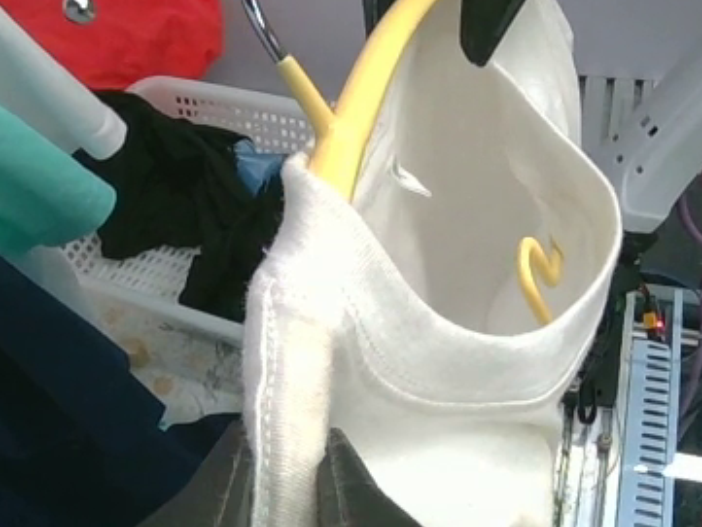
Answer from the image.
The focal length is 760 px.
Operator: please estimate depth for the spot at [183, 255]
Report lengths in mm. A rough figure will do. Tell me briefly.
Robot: Close to 795 millimeters.
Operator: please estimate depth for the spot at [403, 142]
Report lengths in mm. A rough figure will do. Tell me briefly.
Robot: Close to 233 millimeters.
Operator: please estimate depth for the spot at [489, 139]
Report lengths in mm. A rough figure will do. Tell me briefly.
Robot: Close to 255 millimeters.
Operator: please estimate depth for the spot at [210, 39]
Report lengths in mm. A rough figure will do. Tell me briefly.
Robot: Close to 877 millimeters.
